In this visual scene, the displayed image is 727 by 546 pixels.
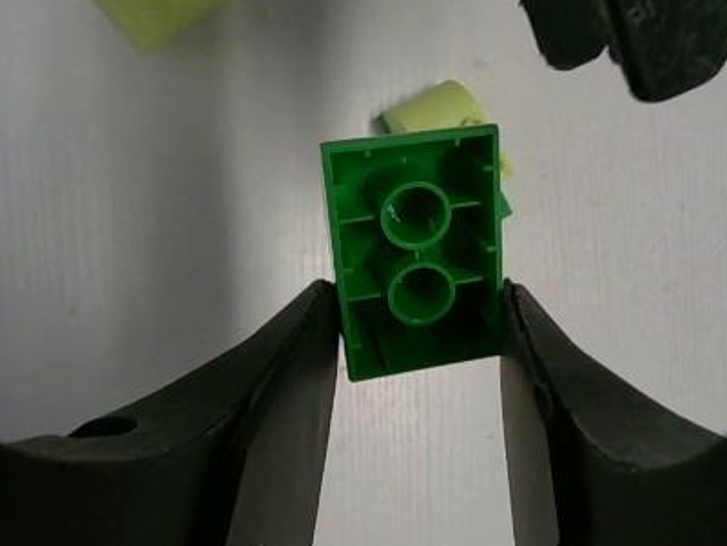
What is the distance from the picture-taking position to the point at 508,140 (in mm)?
311

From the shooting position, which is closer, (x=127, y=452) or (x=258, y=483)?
(x=127, y=452)

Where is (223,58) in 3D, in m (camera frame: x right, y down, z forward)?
(-0.055, -0.086, 0.287)

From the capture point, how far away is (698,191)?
1.089 feet

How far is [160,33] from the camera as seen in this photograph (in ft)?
0.89

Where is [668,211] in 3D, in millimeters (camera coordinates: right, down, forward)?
(147, -30, 328)

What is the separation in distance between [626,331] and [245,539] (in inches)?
10.88

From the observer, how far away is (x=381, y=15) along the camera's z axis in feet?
0.98

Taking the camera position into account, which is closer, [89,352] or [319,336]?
[319,336]

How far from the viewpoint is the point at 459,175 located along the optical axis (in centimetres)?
13.4

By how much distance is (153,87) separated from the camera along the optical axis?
281 mm

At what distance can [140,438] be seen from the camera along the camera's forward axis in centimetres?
7.5

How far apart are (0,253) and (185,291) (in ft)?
0.21

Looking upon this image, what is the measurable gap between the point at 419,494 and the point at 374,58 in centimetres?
18.4

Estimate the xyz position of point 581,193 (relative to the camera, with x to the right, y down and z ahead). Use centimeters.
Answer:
(10.1, -3.7, 31.9)

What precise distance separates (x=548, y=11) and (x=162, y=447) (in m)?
0.12

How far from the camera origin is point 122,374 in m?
0.28

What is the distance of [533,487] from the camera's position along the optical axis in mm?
88

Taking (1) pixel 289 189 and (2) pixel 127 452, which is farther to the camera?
(1) pixel 289 189

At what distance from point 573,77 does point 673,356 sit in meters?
0.14

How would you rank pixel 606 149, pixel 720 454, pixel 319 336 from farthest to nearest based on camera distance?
1. pixel 606 149
2. pixel 319 336
3. pixel 720 454

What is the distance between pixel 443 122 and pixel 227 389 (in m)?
0.20

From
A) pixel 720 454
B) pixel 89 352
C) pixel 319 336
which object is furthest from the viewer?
pixel 89 352
